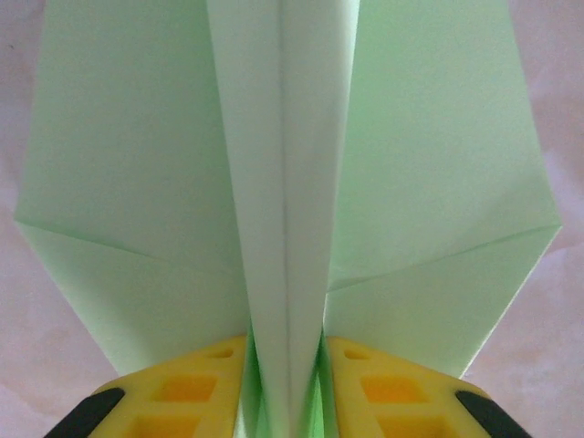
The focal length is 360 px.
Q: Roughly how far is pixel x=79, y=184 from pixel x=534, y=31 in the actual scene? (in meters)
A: 0.114 meters
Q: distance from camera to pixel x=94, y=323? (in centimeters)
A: 9.0 centimeters
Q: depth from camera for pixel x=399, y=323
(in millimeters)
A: 88 millimeters
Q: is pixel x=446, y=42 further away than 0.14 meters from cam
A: nope
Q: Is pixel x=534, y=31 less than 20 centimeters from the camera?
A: yep
